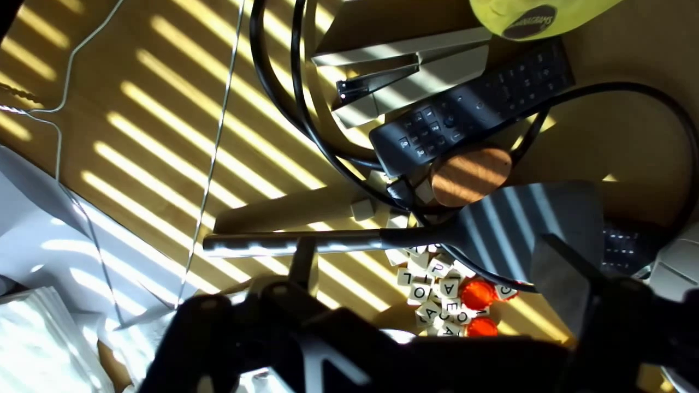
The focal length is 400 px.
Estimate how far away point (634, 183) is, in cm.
38.3
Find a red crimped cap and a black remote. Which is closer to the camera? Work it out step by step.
Red crimped cap: pixel (481, 328), depth: about 40.6 cm
Black remote: pixel (455, 118), depth: about 33.2 cm
Depths: 33.2 < 40.6
Closer to the camera: black remote
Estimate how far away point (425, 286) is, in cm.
39.0
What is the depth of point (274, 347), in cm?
11.5
